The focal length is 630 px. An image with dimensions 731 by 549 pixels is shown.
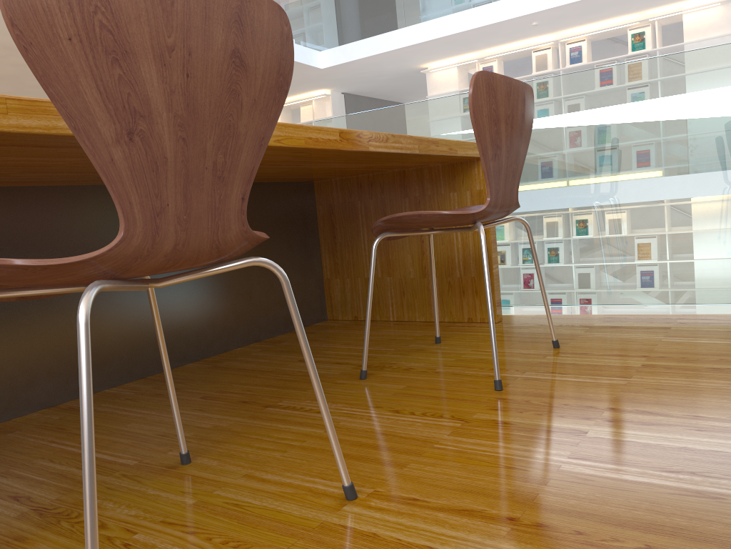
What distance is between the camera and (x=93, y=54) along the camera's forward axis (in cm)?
61

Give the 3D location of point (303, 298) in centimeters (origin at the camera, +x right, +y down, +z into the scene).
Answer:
(-24, 9, 243)

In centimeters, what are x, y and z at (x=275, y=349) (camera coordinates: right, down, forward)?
(-29, 24, 206)

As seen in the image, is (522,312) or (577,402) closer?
(577,402)

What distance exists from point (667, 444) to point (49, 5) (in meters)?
1.02

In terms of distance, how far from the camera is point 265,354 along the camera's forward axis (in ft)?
6.54

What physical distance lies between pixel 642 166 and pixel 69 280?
180 cm

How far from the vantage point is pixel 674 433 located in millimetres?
1048

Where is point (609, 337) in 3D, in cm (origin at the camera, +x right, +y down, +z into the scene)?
(69, 18, 179)

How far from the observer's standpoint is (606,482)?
895 millimetres

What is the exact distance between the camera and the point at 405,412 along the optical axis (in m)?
1.29

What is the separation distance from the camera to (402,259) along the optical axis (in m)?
2.32

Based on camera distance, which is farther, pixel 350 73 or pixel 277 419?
pixel 350 73

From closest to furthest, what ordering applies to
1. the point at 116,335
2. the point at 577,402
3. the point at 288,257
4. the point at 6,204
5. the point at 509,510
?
the point at 509,510
the point at 577,402
the point at 6,204
the point at 116,335
the point at 288,257

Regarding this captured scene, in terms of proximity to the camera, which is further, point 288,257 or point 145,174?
point 288,257

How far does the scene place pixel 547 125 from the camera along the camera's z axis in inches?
83.0

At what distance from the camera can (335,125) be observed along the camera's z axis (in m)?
2.51

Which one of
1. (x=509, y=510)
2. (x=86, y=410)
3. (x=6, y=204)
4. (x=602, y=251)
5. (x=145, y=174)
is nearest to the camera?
(x=86, y=410)

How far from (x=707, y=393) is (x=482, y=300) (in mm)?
982

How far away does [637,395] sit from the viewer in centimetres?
126

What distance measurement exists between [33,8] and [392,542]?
70 cm

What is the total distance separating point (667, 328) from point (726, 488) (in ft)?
3.49

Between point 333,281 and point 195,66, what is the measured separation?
1832 mm
